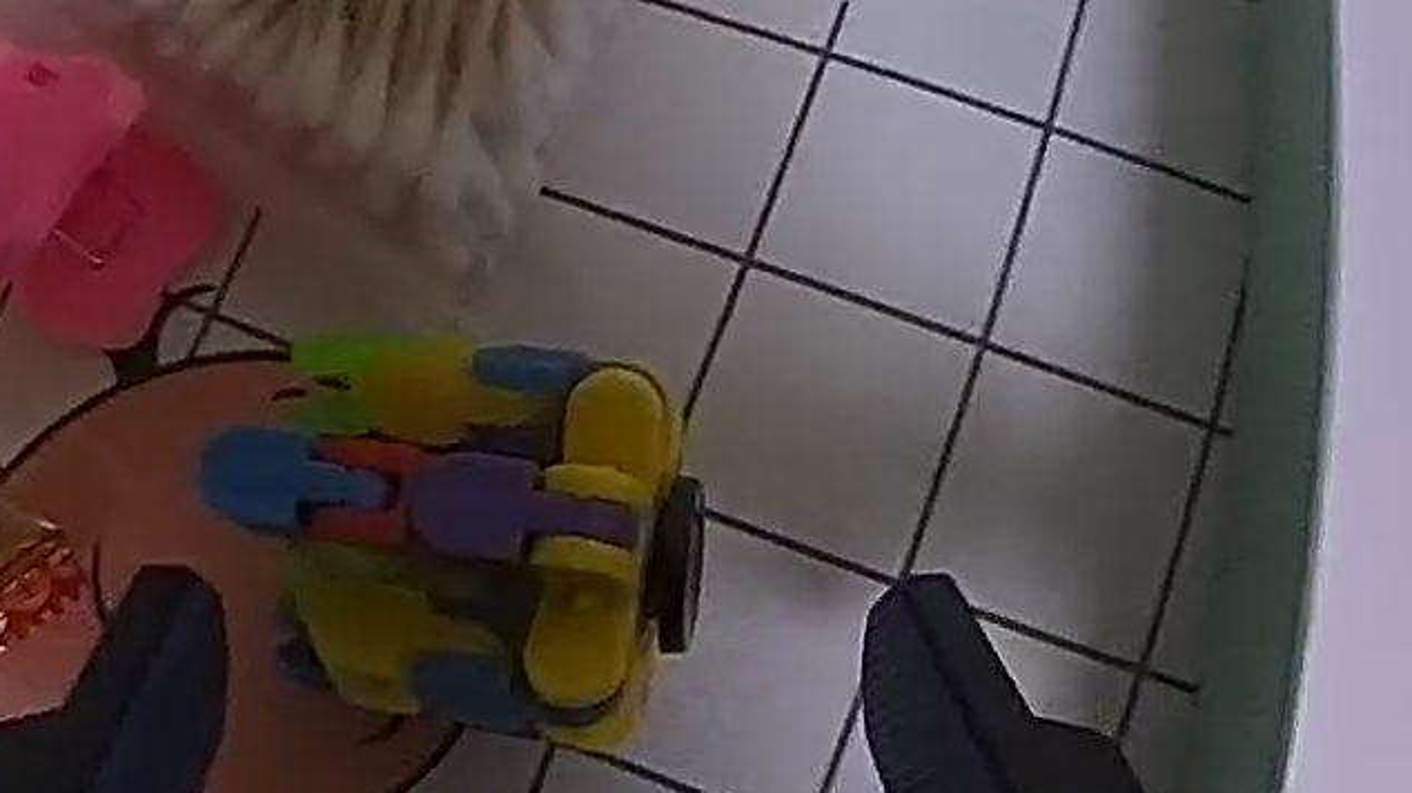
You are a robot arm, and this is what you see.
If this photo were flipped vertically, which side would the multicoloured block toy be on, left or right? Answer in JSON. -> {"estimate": "left"}
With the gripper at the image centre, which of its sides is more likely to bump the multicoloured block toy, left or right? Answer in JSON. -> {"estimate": "left"}
